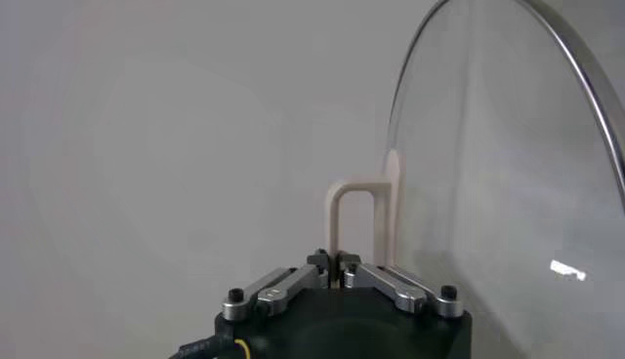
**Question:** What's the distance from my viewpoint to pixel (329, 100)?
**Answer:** 0.490 m

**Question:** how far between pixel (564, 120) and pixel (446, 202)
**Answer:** 0.263 m

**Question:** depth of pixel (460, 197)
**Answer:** 0.472 m

